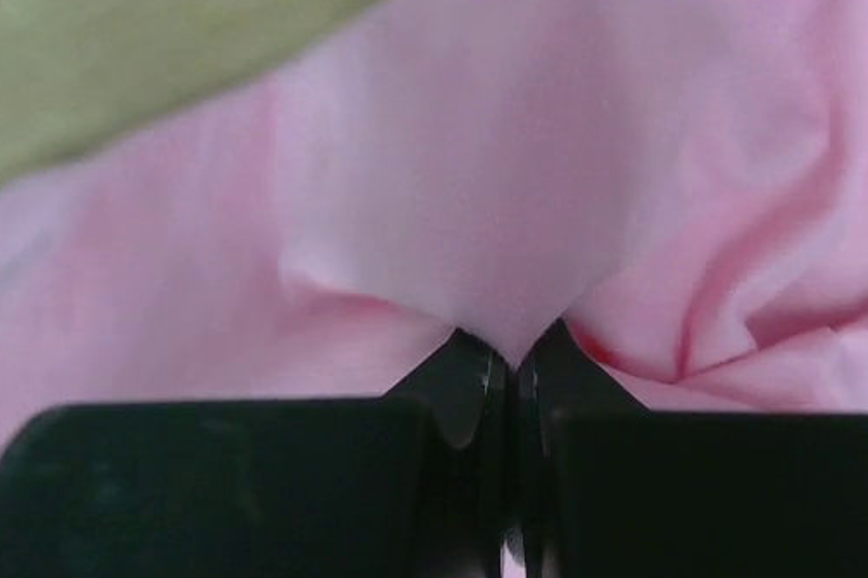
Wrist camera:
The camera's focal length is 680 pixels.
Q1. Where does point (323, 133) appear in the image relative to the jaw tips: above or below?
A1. Above

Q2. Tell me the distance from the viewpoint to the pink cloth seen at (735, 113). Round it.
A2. 7 in

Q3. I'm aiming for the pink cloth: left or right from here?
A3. Right

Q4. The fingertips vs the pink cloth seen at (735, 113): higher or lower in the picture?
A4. Lower

